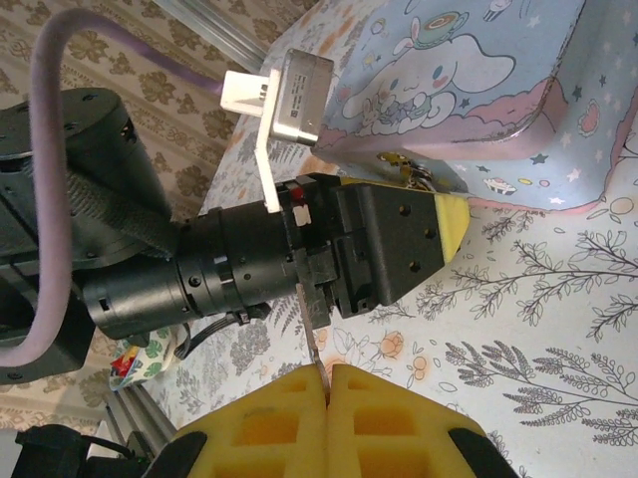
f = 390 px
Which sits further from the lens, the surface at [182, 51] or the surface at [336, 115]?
the surface at [182, 51]

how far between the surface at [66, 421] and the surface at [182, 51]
73.5 cm

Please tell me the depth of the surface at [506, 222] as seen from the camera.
22.2 cm

